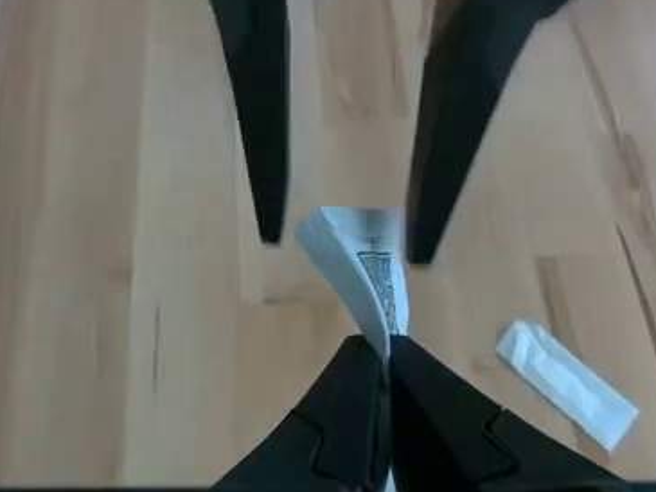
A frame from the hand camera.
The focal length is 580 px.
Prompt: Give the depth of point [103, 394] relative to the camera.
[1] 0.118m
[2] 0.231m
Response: [2]

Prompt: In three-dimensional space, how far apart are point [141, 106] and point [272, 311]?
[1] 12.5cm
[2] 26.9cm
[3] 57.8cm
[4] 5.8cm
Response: [1]

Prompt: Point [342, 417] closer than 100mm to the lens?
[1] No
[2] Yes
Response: [2]

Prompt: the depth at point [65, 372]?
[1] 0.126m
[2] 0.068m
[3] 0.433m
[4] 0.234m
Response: [4]

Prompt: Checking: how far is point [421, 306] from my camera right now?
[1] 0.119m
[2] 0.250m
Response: [2]

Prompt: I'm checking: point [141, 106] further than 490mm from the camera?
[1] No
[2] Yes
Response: [1]

